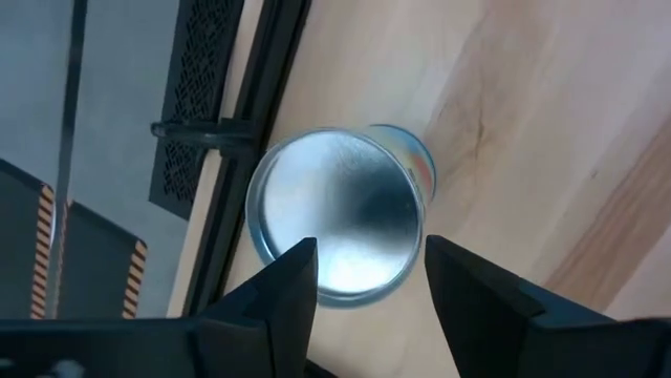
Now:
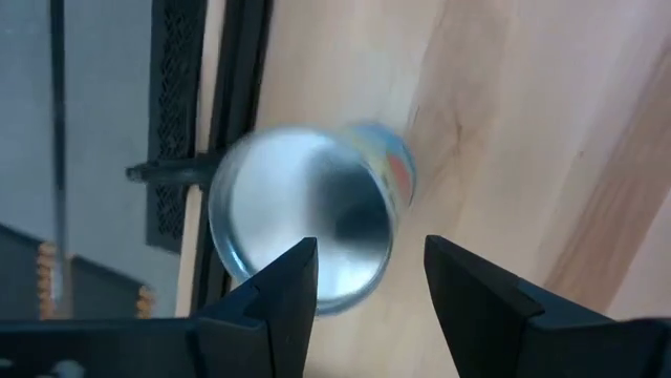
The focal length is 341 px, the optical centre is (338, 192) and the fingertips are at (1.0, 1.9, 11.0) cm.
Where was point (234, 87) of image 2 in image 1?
[267, 63]
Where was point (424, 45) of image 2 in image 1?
[460, 44]
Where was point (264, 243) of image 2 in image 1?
[291, 229]
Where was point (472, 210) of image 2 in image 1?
[481, 210]
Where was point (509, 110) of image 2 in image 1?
[532, 120]
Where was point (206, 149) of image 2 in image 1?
[230, 117]
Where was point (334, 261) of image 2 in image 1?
[358, 253]
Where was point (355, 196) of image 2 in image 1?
[386, 194]
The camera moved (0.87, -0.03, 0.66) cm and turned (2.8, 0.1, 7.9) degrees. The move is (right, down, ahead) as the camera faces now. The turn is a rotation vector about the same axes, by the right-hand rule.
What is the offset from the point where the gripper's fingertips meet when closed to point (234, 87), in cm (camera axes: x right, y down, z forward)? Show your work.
In image 1: (267, 63)
Lens distortion: small
With the camera's turn undone = (267, 63) rotated by (-2.8, -0.1, -7.9) degrees = (252, 92)
Parallax in x = 252 - 234 = 18 px
Pixels from centre = 252 - 338 = -86 px
Depth = (focal length · move right - pixels from centre · move ahead) / parallax = (341 · 0.87 - (-86) · 0.66) / 18 = (296.67 - (-56.76)) / 18 = 353.43 / 18 = 19.6 cm
Right of the camera = (x - centre x) · depth / focal length = (234 - 338) · 19.6 / 341 = -6.0 cm
Down from the camera = (y - centre y) · depth / focal length = (87 - 192) · 19.6 / 341 = -6.0 cm
Offset = (right, down, depth) - fingertips = (-6.0, -6.0, 19.6) - (1.0, 1.9, 11.0) = (-7.0, -7.9, 8.6) cm
If I closed now, would that point be between the fingertips? no
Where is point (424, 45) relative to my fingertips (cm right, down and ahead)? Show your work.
In image 1: (460, 44)
Lens distortion: small
With the camera's turn undone = (460, 44) rotated by (-2.8, -0.1, -7.9) degrees = (437, 49)
Parallax in x = 437 - 424 = 13 px
Pixels from centre = 437 - 338 = 99 px
Depth = (focal length · move right - pixels from centre · move ahead) / parallax = (341 · 0.87 - 99 · 0.66) / 13 = (296.67 - 65.34) / 13 = 231.33 / 13 = 17.8 cm
Right of the camera = (x - centre x) · depth / focal length = (424 - 338) · 17.8 / 341 = 4.5 cm
Down from the camera = (y - centre y) · depth / focal length = (45 - 192) · 17.8 / 341 = -7.7 cm
Offset = (right, down, depth) - fingertips = (4.5, -7.7, 17.8) - (1.0, 1.9, 11.0) = (3.5, -9.6, 6.8) cm
If I closed now, would that point be between the fingertips? no
